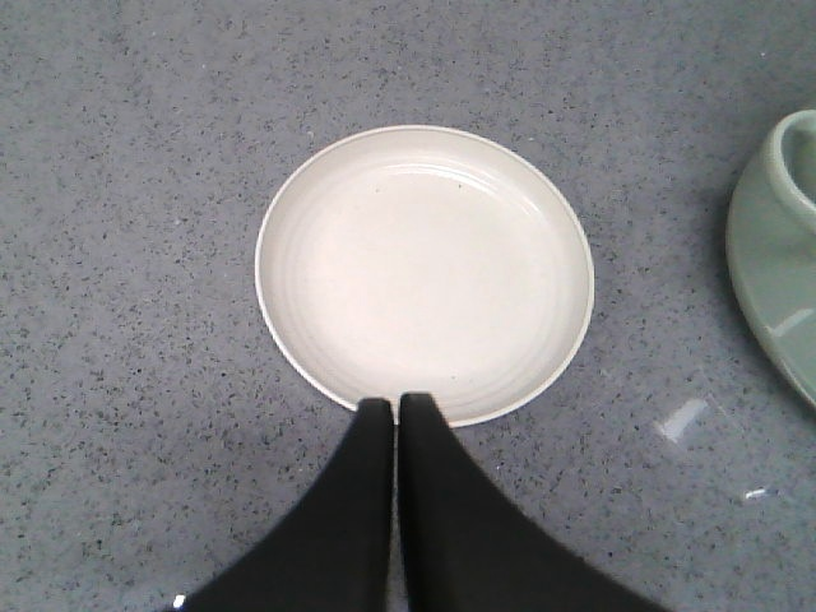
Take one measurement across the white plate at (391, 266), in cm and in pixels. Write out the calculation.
Actual span ≈ 19.4 cm
Opposite edges: (256, 245), (591, 299)
Span in pixels = √((591 - 256)² + (299 - 245)²) = 339 px
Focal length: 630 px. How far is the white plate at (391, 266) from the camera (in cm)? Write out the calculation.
Depth = focal length × actual span / span in pixels = 630 × 19.4 / 339 = 36.1 cm
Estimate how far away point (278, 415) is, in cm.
34.9
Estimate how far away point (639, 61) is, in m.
0.490
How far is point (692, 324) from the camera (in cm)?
39.2
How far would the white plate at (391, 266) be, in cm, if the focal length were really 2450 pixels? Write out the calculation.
Depth = focal length × actual span / span in pixels = 2450 × 19.4 / 339 = 140.2 cm
